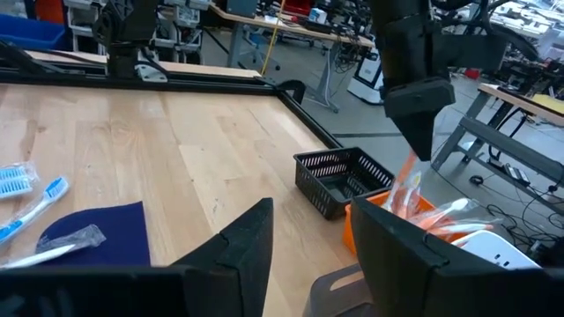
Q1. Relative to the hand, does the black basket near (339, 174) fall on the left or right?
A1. Right!

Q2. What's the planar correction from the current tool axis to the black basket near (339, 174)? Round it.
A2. The gripper should go 9cm right and 15cm down.

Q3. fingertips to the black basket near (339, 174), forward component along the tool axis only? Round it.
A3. Around 38cm to go.

